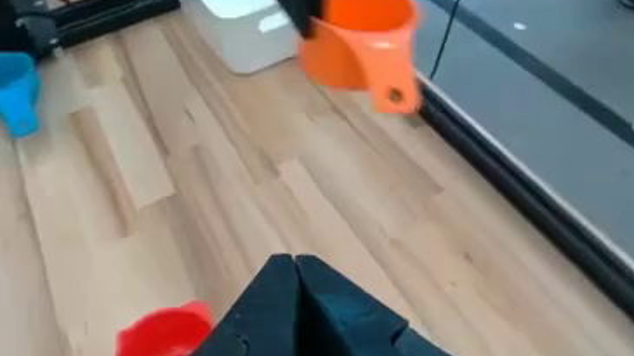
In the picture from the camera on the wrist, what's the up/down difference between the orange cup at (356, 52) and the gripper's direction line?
up: 0.6 cm
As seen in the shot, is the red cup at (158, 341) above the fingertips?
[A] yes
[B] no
[B] no
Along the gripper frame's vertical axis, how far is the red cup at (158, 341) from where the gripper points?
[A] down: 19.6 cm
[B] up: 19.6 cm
[A] down: 19.6 cm
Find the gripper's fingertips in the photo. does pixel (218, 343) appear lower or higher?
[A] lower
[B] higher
[A] lower
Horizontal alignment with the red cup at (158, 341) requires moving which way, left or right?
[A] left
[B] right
[A] left
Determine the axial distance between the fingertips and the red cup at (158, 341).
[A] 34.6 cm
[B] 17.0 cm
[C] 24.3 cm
[C] 24.3 cm
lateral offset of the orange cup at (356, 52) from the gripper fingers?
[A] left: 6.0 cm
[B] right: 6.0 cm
[B] right: 6.0 cm
